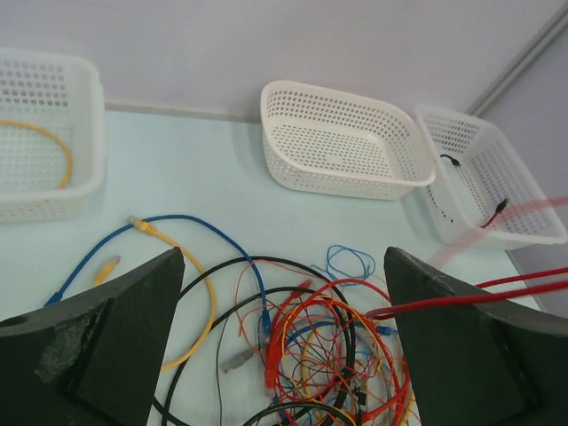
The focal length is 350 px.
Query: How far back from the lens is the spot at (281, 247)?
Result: The depth is 57.0cm.
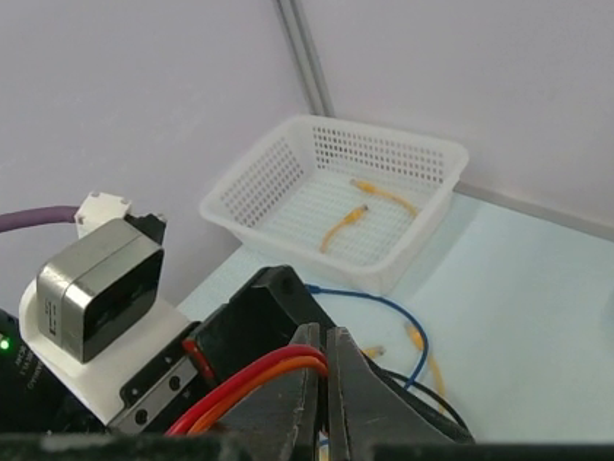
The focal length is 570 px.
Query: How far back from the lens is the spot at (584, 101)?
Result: The depth is 67.6cm.
